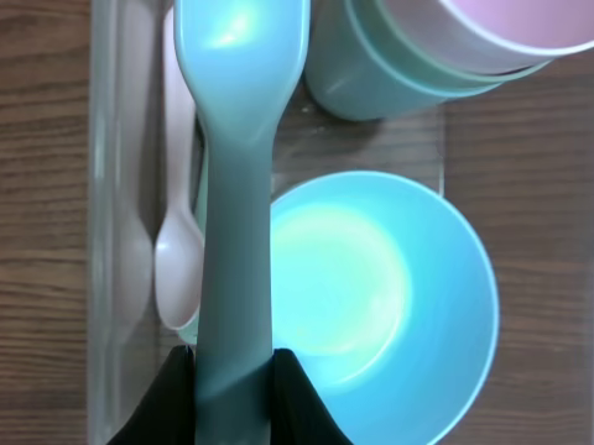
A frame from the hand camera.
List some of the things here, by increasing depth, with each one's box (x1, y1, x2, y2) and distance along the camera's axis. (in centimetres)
teal cup: [304, 0, 505, 121]; 15.2 cm
white plastic spoon: [155, 10, 204, 330]; 19.5 cm
blue bowl: [271, 172, 500, 445]; 20.2 cm

